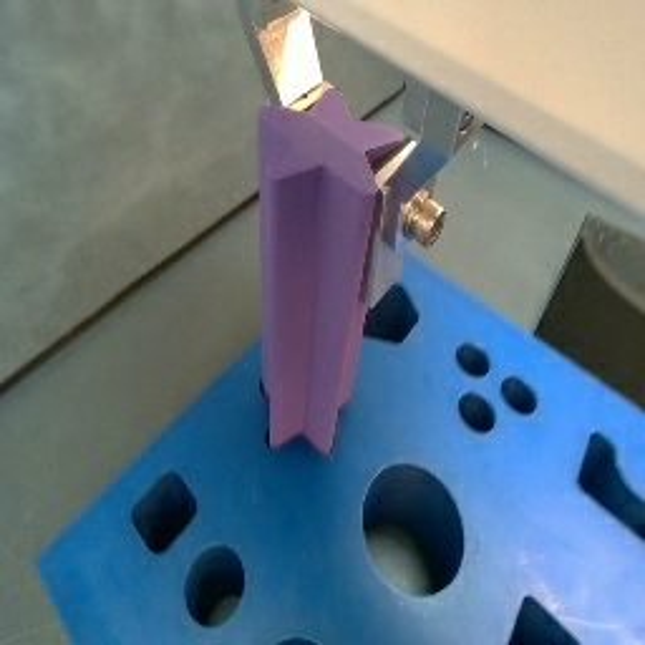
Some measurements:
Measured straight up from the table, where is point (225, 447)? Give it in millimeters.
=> 50 millimeters.
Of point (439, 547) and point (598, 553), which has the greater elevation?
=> Point (598, 553).
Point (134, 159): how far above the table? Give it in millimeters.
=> 51 millimeters.
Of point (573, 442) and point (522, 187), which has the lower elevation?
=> Point (522, 187).
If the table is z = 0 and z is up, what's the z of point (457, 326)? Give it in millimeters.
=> 50 millimeters.
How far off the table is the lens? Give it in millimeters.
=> 209 millimeters.
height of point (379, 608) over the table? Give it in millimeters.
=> 50 millimeters.
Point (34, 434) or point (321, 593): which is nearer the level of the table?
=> Point (34, 434).
